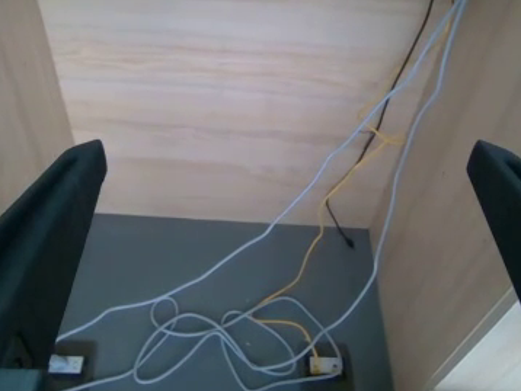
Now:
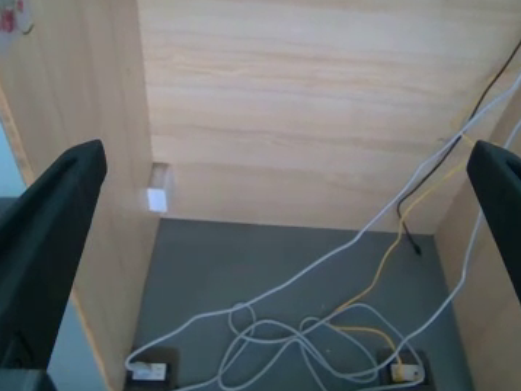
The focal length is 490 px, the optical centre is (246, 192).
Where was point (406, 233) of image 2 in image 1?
[336, 226]
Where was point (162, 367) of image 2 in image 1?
[79, 359]
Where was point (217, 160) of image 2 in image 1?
[140, 154]
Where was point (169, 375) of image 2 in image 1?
[85, 368]
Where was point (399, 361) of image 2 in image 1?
[315, 353]
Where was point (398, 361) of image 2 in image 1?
[313, 353]
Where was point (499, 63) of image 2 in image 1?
[404, 54]
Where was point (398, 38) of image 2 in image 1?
[298, 29]
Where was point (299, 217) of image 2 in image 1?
[230, 211]
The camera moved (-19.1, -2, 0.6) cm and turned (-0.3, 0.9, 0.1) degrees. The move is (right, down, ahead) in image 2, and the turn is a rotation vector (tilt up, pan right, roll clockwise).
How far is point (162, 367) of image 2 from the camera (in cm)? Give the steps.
Match in image 1: (79, 359)
Lens distortion: small
With the camera's turn undone = (79, 359) rotated by (0.3, -0.9, -0.1) degrees = (71, 357)
Parallax in x = 71 - 162 = -91 px
Pixels from centre = 71 - 246 = -175 px
Depth = (focal length × move right - pixels from centre × move ahead) / parallax = (490 × (-19.1) - (-175) × 0.6) / (-91) = (-9359 - (-105)) / (-91) = -9254 / (-91) = 101.7 cm
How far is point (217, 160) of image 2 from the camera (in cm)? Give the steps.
Match in image 1: (140, 154)
Lens distortion: small
With the camera's turn undone = (140, 154) rotated by (0.3, -0.9, -0.1) degrees = (132, 151)
Parallax in x = 132 - 217 = -85 px
Pixels from centre = 132 - 246 = -114 px
Depth = (focal length × move right - pixels from centre × move ahead) / parallax = (490 × (-19.1) - (-114) × 0.6) / (-85) = (-9359 - (-68.4)) / (-85) = -9290.6 / (-85) = 109.3 cm
